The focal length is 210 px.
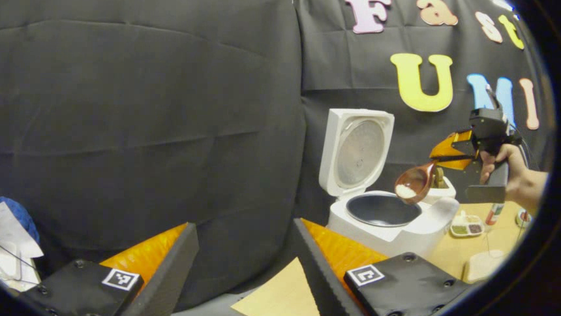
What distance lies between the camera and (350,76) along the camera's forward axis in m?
0.929

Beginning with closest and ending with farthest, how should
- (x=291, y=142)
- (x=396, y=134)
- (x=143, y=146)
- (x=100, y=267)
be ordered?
(x=100, y=267) < (x=143, y=146) < (x=396, y=134) < (x=291, y=142)

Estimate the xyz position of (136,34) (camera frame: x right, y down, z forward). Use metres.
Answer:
(-0.398, -0.397, 0.387)

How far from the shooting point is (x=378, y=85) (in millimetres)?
856

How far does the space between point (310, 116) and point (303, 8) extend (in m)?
0.790

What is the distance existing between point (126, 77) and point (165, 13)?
0.290m

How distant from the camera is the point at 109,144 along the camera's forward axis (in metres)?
0.412

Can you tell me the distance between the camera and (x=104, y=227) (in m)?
0.418

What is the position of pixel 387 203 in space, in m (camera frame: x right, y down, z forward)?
(0.303, 0.150, 0.522)

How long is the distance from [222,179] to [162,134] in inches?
12.10

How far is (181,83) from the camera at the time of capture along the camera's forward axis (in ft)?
1.806

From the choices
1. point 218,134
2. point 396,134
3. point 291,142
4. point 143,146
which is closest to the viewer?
point 143,146

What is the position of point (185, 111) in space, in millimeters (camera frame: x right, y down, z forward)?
(-294, -160, 586)

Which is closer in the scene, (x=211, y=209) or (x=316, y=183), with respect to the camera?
(x=211, y=209)

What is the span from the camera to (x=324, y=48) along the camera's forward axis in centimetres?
97.9

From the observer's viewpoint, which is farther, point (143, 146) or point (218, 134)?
point (218, 134)

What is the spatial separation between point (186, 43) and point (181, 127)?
1.064ft

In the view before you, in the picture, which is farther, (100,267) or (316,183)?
(316,183)

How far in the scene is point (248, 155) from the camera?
84.8 centimetres

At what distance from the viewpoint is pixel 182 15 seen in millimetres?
487

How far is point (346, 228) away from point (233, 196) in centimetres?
49.4

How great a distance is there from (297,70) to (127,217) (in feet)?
3.562

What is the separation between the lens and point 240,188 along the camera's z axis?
2.729 feet
